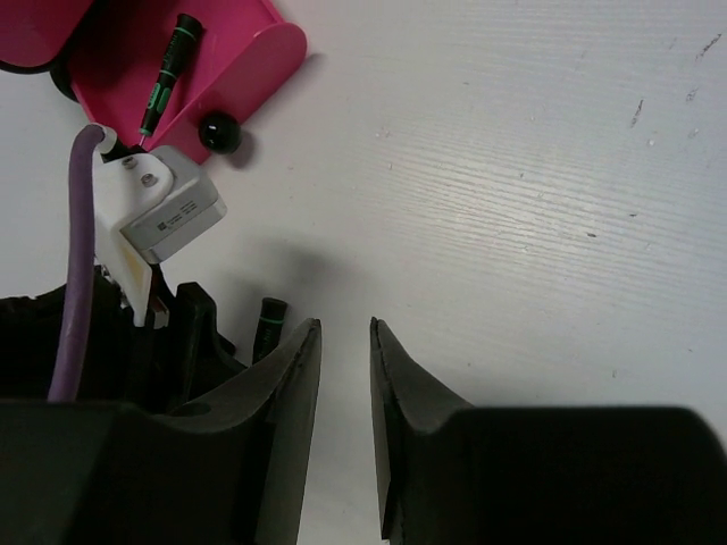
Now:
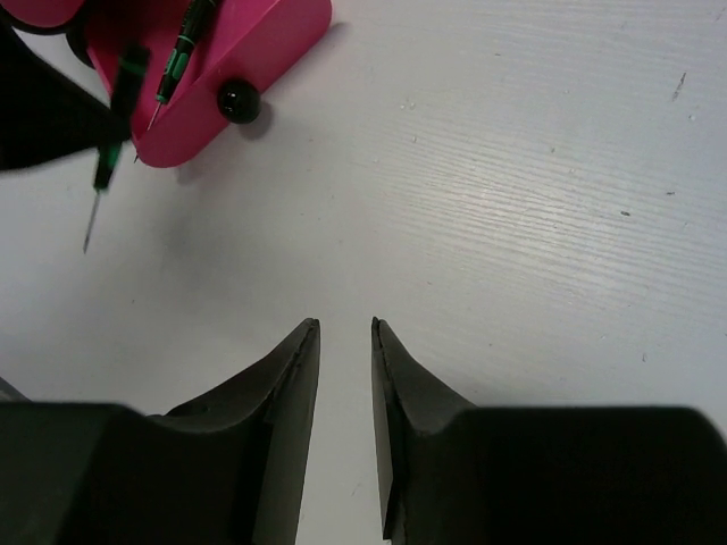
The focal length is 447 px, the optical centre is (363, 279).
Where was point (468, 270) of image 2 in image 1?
[445, 293]
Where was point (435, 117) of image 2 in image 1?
[409, 144]
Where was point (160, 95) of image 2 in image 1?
[144, 129]
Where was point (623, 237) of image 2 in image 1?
[590, 258]
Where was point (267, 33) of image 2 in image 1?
[245, 68]
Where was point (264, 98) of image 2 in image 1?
[244, 128]
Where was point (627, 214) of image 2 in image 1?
[593, 235]
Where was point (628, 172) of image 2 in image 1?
[593, 195]
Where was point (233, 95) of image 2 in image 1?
[214, 128]
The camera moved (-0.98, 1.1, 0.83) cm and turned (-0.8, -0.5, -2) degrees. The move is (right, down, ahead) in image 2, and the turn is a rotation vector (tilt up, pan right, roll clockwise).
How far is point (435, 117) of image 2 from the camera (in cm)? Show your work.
Match in image 1: (409, 144)
Lens distortion: small
Without the rotation = (409, 144) rotated by (0.8, 0.5, 2) degrees = (418, 139)
Shift in y = 139 − 117 = 22 px
Pixels from centre = 139 − 279 = -140 px
Depth = (focal length × move down − pixels from centre × move ahead) / shift = (447 × 1.1 − (-140) × 0.83) / 22 = (491.7 − (-116.2)) / 22 = 607.9 / 22 = 27.6 cm
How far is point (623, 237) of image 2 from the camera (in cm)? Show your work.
Match in image 1: (590, 258)
Lens distortion: small
Without the rotation = (590, 258) rotated by (0.8, 0.5, 2) degrees = (596, 260)
Shift in x = 596 − 623 = -27 px
Pixels from centre = 596 − 363 = 233 px
Depth = (focal length × move right − pixels from centre × move ahead) / shift = (447 × (-0.98) − 233 × 0.83) / (-27) = (-438.06 − 193.39) / (-27) = -631.45 / (-27) = 23.4 cm
